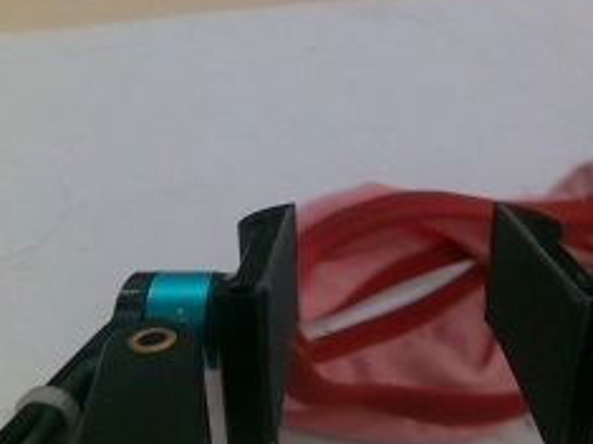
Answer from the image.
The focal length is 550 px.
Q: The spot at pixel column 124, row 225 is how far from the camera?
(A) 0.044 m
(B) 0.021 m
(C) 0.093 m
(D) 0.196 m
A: D
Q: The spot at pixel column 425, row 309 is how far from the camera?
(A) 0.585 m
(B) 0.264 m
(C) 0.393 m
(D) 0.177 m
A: D
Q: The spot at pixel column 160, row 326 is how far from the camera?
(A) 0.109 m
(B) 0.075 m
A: B
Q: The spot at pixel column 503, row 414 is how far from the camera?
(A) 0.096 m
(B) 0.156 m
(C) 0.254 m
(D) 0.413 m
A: B
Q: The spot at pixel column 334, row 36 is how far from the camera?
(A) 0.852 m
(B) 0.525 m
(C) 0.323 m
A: C
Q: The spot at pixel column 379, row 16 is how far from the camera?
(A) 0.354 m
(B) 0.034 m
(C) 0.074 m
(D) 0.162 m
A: A
